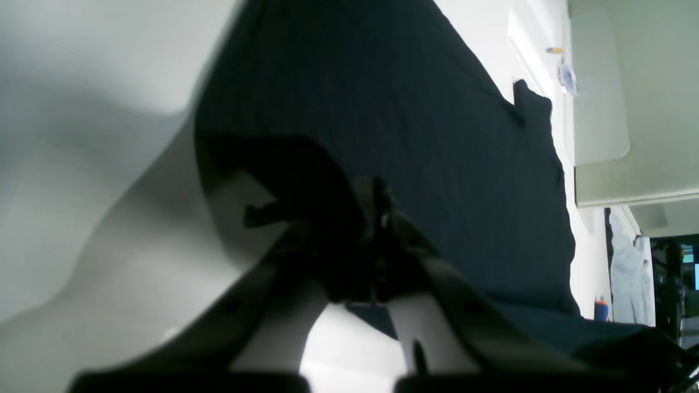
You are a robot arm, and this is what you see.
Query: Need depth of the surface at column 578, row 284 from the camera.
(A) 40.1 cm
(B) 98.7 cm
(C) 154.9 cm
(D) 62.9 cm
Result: D
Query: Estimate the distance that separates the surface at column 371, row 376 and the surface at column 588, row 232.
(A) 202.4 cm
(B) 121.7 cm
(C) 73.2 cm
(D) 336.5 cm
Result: C
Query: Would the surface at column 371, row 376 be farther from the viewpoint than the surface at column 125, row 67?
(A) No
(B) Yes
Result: B
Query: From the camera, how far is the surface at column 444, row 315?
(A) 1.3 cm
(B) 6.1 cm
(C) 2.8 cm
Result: B
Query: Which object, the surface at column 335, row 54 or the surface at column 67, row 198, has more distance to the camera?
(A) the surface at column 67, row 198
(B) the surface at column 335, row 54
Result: B
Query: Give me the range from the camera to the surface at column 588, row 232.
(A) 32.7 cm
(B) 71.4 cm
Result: B
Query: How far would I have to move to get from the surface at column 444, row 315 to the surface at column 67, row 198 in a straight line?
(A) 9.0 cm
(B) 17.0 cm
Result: B
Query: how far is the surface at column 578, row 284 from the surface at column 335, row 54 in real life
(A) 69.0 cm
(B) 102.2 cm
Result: A
